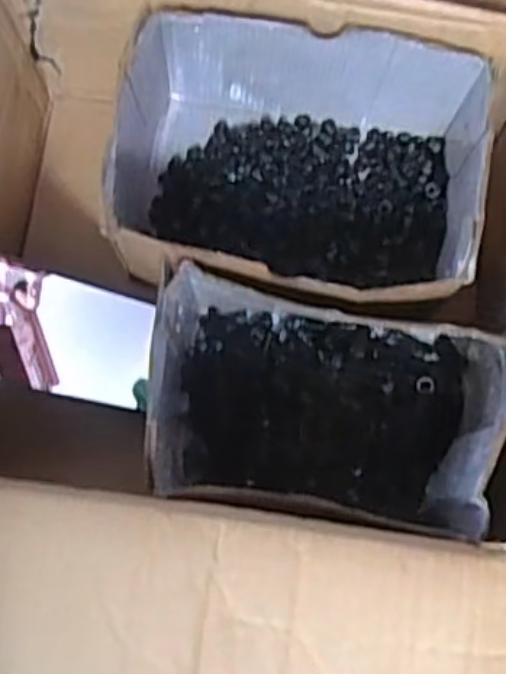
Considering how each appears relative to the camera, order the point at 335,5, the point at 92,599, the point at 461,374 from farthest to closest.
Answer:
the point at 461,374, the point at 335,5, the point at 92,599

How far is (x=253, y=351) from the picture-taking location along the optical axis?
20.41 inches

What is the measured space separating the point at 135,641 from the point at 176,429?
0.167 m

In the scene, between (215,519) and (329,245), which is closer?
(215,519)

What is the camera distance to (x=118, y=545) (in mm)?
369

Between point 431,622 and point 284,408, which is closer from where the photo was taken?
point 431,622

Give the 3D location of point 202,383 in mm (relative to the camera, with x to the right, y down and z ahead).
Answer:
(-32, 29, 515)

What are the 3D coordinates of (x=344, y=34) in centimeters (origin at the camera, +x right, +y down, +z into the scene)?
(5.3, -17.6, 47.2)

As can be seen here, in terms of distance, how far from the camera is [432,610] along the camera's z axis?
0.366 metres

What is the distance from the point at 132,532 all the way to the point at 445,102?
33.1cm

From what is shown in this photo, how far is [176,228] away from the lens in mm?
513

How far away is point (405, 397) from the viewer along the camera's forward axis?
50.1 cm

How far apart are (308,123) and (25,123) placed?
186mm

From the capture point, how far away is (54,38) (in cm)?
52.0

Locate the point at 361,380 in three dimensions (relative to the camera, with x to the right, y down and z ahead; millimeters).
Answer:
(66, 26, 496)

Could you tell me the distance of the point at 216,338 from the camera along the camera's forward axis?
523 mm

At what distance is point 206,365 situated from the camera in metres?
0.517

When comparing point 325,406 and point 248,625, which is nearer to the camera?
point 248,625

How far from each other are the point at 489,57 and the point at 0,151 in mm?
290

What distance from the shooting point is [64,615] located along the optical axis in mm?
360

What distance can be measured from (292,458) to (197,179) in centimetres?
19.5

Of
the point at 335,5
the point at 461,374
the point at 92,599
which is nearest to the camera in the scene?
the point at 92,599

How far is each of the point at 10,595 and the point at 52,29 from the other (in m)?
0.345
